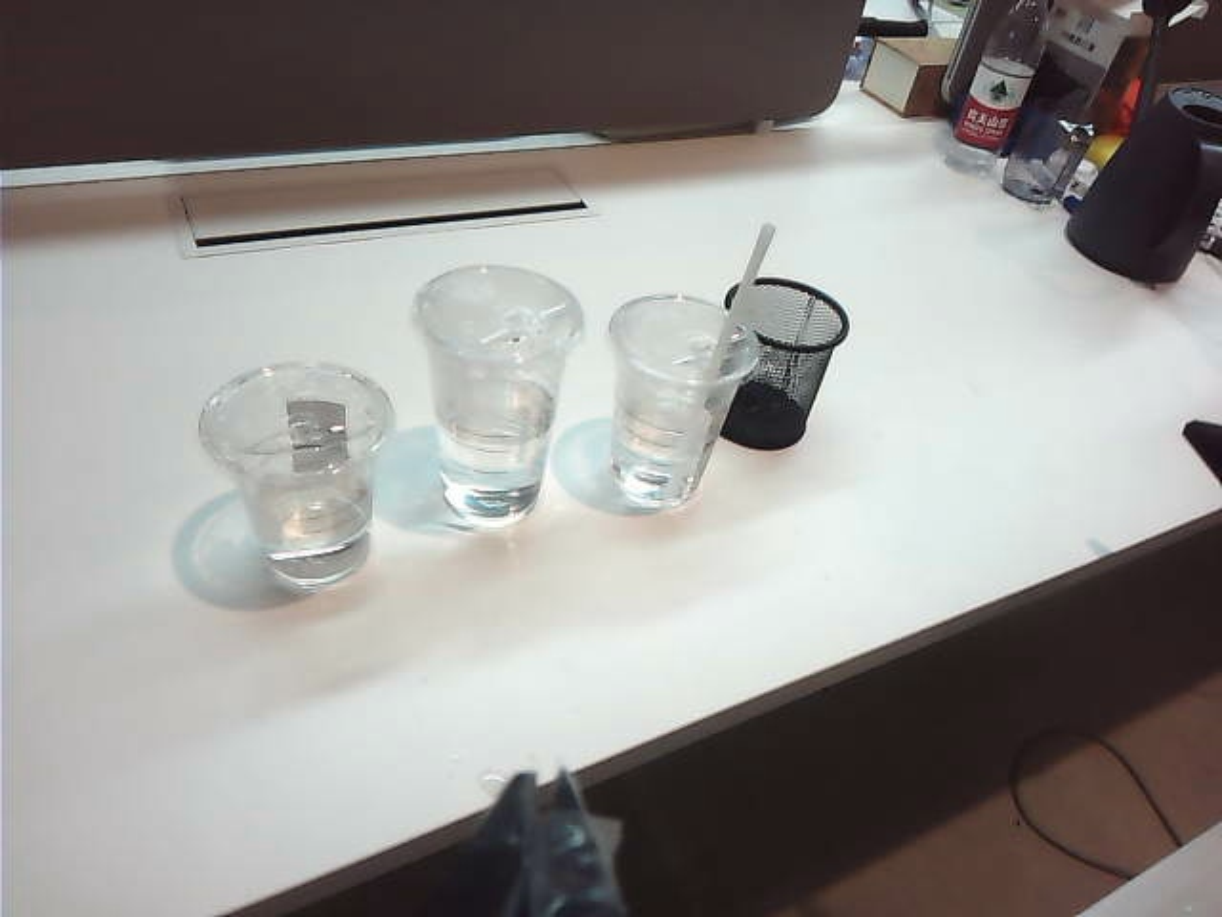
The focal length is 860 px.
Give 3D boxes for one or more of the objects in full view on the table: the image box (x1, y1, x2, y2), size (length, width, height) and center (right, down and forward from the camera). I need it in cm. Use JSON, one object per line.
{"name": "clear drinking glass", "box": [199, 363, 393, 588], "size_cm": [9.0, 7.3, 10.9], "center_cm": [-17.2, 1.5, 49.8]}

